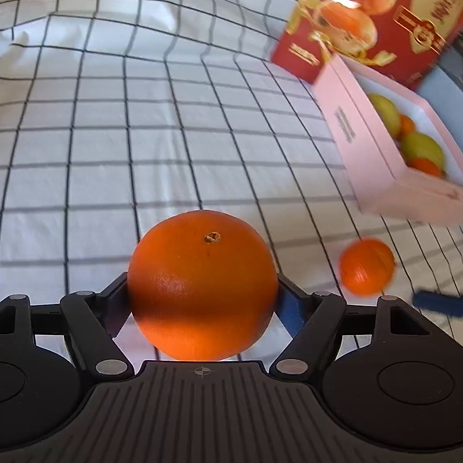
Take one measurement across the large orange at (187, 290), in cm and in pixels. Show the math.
Actual size ≈ 6.0 cm
Edges: (132, 309), (272, 262)
Size in the image = √((272 - 132)² + (309 - 262)²) = 148 px
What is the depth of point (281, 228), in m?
0.231
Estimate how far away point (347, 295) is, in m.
0.210
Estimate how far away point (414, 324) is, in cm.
6.9
